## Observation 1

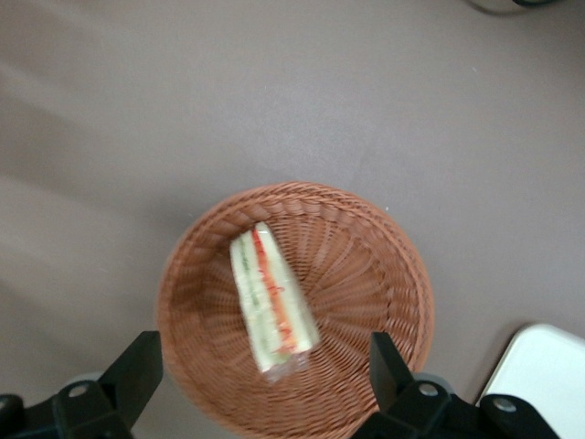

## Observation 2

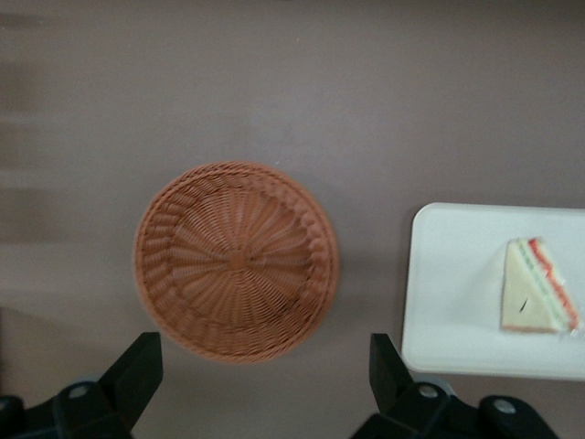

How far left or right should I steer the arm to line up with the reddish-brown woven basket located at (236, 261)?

Just about 3.0 inches left.

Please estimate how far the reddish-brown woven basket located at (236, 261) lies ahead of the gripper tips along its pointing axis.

14.7 inches.

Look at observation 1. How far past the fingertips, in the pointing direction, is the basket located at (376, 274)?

Around 9.5 inches forward.

